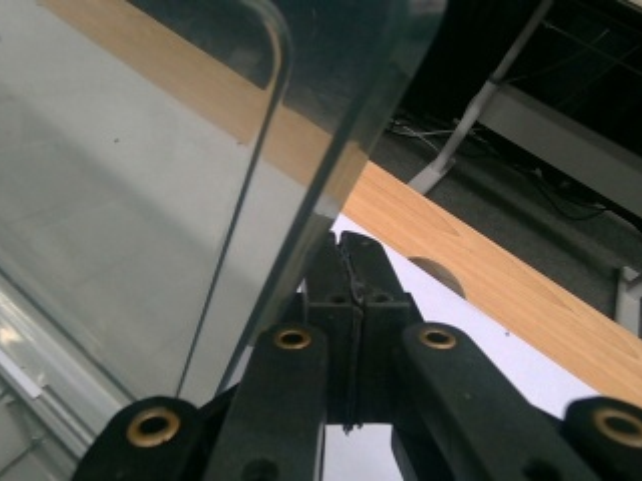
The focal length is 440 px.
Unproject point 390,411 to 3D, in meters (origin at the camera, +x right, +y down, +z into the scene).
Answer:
(0.012, 0.031, 0.079)

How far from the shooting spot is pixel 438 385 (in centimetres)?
6.0

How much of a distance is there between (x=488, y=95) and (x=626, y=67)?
0.43 m

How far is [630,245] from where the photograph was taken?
5.844 feet

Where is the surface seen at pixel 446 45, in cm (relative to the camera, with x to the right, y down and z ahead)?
(44.8, -70.2, 158.1)

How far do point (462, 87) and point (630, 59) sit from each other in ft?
1.63

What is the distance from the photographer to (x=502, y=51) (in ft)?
4.86

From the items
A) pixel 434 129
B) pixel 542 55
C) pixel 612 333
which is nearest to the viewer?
pixel 612 333

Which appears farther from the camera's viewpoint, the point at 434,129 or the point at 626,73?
the point at 434,129

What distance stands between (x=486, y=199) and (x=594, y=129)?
40.1 cm

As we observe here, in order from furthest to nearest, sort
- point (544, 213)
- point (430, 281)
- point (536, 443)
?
point (544, 213), point (430, 281), point (536, 443)

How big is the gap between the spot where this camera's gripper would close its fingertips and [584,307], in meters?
0.29

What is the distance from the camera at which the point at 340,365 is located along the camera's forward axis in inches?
3.13

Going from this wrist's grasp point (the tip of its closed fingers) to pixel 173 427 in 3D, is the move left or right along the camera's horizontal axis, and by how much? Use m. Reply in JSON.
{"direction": "left", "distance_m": 0.022}

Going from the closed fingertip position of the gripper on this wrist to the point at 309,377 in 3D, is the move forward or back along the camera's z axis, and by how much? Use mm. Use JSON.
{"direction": "back", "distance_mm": 51}

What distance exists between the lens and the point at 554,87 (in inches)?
58.97

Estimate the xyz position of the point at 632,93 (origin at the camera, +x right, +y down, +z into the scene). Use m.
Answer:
(1.004, -0.476, 1.447)

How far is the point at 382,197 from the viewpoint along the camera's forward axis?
0.33 meters

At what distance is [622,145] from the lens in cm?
146.0

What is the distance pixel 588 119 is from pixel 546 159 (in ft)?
0.66

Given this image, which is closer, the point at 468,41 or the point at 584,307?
the point at 584,307

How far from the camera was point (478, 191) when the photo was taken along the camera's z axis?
5.472 ft

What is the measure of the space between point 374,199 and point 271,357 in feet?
0.89

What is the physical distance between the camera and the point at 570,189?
5.949 feet

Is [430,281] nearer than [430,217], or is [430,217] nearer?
[430,281]

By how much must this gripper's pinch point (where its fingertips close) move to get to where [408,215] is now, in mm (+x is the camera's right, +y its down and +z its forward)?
(61, -25, 217)

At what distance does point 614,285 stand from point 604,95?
2.125 ft
